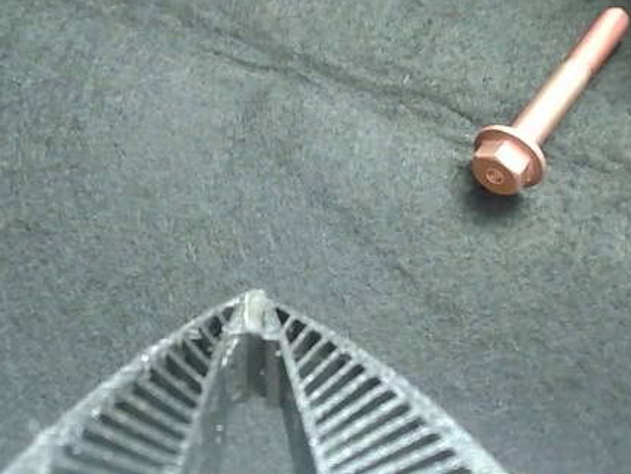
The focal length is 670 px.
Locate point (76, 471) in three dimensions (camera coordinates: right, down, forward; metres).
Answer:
(-0.030, 0.030, 0.088)

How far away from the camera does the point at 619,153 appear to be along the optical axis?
274mm

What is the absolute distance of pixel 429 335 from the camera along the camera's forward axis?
24.8 cm

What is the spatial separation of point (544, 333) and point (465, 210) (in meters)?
0.055

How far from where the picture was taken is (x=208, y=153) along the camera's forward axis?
0.270 metres

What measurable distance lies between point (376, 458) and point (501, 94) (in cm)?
21.8

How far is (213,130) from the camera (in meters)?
0.274

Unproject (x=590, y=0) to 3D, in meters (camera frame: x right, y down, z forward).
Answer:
(0.124, -0.107, 0.297)

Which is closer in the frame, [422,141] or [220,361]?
[220,361]

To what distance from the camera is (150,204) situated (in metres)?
0.264

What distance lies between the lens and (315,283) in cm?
25.2

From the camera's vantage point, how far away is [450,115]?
0.899ft

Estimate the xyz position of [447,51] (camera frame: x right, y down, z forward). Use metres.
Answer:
(0.057, -0.080, 0.283)

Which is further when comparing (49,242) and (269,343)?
(49,242)

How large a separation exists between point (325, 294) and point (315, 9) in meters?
0.127

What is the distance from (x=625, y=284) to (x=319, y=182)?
0.402 ft

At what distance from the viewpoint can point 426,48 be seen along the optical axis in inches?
11.15

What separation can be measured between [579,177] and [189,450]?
0.223 meters

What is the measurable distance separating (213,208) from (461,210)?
98 mm

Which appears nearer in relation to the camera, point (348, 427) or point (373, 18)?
point (348, 427)

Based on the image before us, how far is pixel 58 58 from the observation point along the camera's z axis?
0.283m
